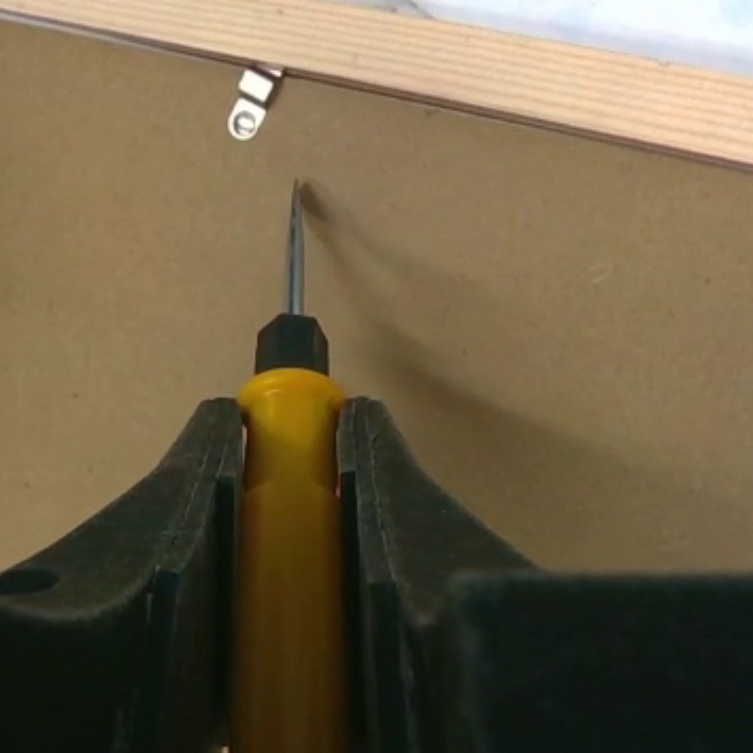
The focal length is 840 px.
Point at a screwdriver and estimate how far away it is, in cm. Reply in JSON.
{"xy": [290, 700], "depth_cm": 9.4}
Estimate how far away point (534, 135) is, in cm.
17.4
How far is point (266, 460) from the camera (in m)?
0.122
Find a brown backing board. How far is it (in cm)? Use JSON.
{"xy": [662, 364], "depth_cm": 16.9}
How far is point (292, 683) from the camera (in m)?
0.095
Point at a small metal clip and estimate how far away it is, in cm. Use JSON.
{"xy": [260, 77], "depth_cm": 19.2}
